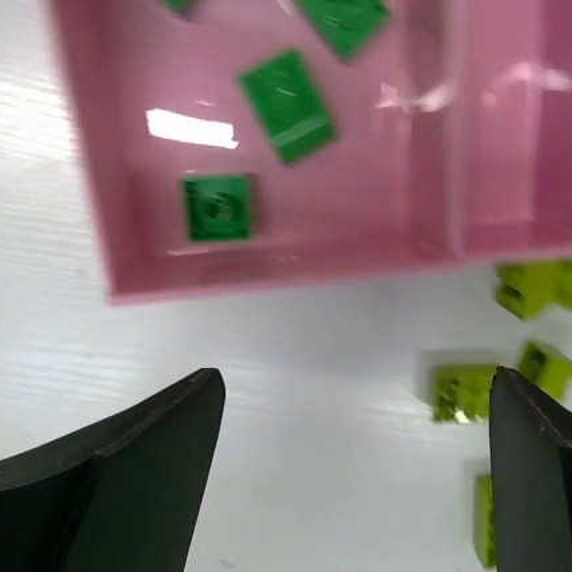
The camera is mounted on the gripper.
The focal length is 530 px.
If you kept only the pixel columns with index above width / 2, would the yellow-green lego at (542, 366) still be visible?

yes

If a wiper moved leftward across the whole photo, which would it pass later, the dark green lego at (279, 87) or the yellow-green lego at (542, 366)?

the dark green lego

If the camera turned away from the end pink bin at (478, 114) by mistake, from which edge of the view would the end pink bin at (478, 114) leave, right or left?

right

